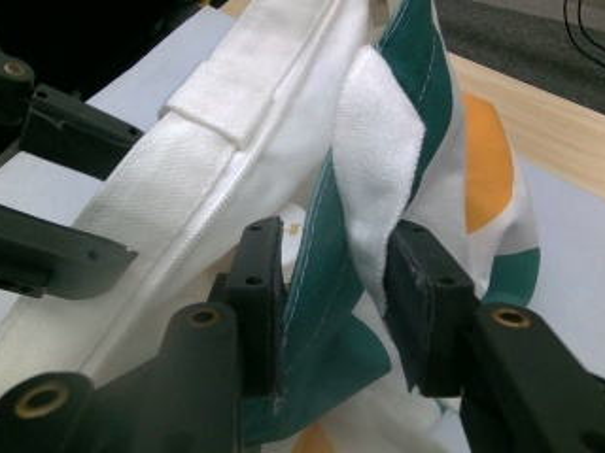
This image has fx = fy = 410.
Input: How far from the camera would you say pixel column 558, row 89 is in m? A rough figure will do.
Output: 1.18
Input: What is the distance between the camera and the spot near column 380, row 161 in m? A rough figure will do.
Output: 0.09
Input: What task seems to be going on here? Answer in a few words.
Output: Handling a cloth item, possibly a bag
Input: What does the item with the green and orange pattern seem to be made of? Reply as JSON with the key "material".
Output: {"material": "fabric"}
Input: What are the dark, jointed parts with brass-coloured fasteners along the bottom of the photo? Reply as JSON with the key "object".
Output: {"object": "robot gripper fingers"}
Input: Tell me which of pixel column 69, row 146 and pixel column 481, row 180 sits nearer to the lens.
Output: pixel column 69, row 146
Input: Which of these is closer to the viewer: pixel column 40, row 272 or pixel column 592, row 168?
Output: pixel column 40, row 272
